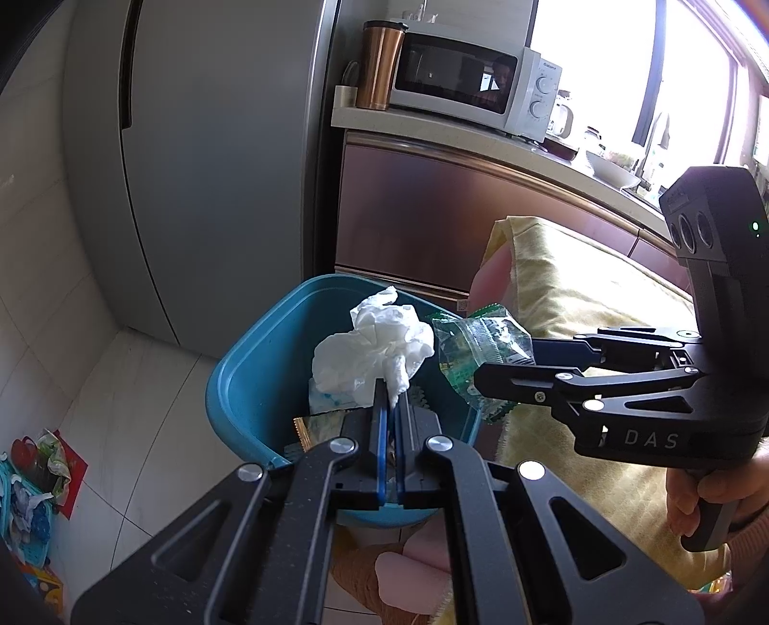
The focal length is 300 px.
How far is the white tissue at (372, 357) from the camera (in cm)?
14.2
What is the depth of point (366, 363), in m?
0.133
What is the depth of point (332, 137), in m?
0.506
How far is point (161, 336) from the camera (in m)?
0.851
